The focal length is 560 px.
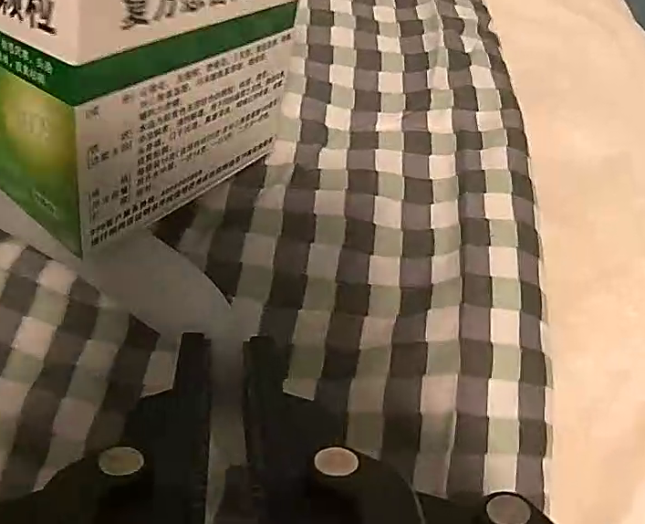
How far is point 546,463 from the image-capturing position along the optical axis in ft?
0.457

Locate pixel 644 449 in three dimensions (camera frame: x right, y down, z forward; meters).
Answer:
(0.107, 0.062, 0.156)

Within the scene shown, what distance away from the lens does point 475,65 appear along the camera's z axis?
0.686 ft

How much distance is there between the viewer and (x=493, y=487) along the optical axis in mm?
134

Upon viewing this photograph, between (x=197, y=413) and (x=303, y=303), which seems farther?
(x=303, y=303)

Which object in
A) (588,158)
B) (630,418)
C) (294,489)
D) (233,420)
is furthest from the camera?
(588,158)

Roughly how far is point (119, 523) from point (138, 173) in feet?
0.236

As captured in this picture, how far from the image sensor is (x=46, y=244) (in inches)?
5.89

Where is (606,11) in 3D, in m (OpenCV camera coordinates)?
(0.180, -0.144, 0.288)

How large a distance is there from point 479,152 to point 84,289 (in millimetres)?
136

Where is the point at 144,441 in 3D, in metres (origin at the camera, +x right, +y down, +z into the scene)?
(-0.027, 0.029, 0.082)

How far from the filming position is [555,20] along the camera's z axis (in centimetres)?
26.6

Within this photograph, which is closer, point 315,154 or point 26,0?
point 26,0

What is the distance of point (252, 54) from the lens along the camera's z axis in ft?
0.391

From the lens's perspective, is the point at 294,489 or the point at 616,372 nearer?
the point at 294,489

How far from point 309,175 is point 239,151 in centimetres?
4.3

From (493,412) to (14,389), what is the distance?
12.7 centimetres

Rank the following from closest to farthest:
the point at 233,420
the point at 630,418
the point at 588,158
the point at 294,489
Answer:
the point at 294,489 → the point at 233,420 → the point at 630,418 → the point at 588,158

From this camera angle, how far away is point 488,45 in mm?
217

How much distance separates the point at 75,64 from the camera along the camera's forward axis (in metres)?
0.082

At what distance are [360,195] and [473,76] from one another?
7.3cm

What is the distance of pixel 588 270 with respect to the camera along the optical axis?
0.186 meters

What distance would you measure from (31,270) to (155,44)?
89 mm
